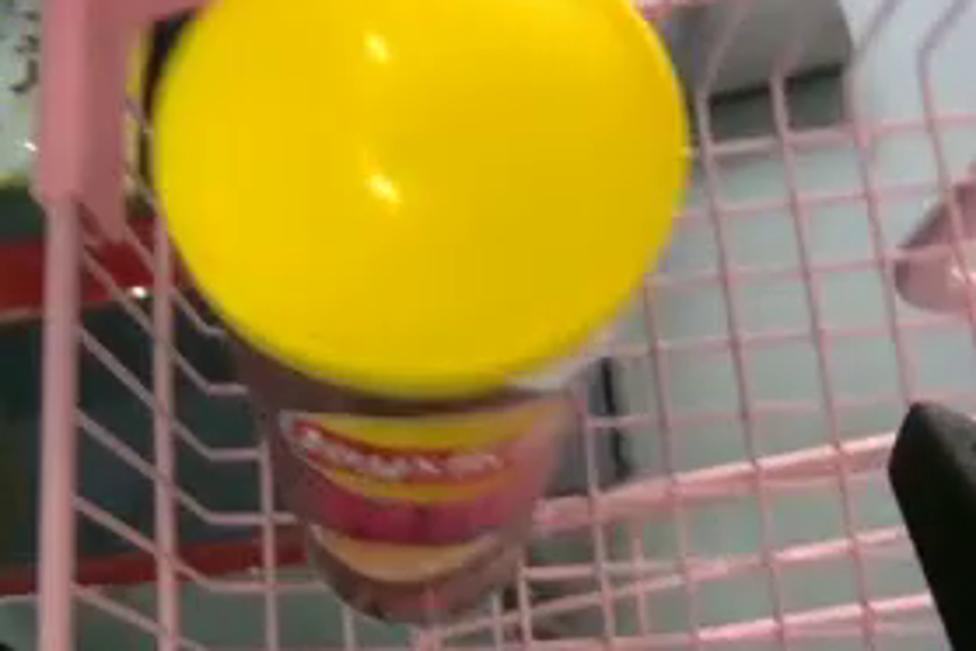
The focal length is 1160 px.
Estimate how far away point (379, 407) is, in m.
0.155
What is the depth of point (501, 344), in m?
0.140
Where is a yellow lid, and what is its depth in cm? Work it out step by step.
Pixel: (421, 96)
Edge pixels: (193, 268), (656, 37)
Size in pixels = sqrt((656 - 193)^2 + (268 - 37)^2) = 517 px
True size ≈ 6.7 cm
Distance from the camera = focal length * true size / size in pixels = 1160 * 6.7 / 517 = 15.0 cm
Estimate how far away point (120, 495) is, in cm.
89.2
